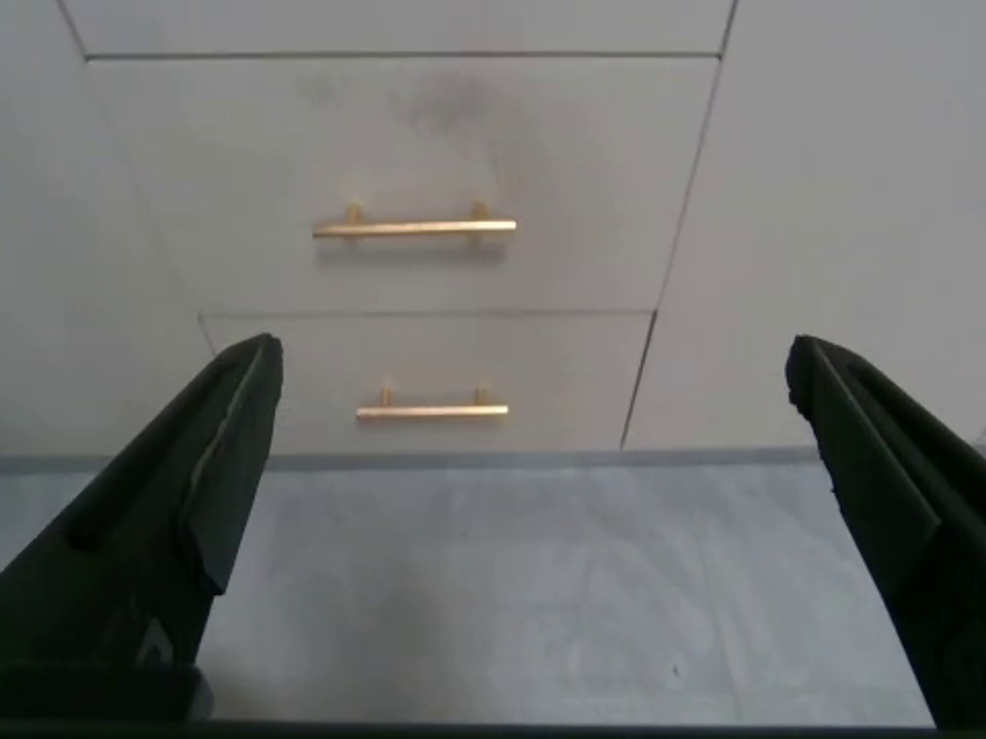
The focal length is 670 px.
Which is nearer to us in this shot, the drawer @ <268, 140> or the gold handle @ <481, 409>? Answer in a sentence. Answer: The drawer @ <268, 140> and the gold handle @ <481, 409> differ in depth, and the closer of them is the drawer.
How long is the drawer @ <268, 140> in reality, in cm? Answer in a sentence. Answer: The overall length of the drawer @ <268, 140> works out to 37.2 cm.
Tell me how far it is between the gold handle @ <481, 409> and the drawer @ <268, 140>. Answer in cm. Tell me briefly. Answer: Straight-line distance, the gold handle @ <481, 409> to the drawer @ <268, 140>: 29.4 cm.
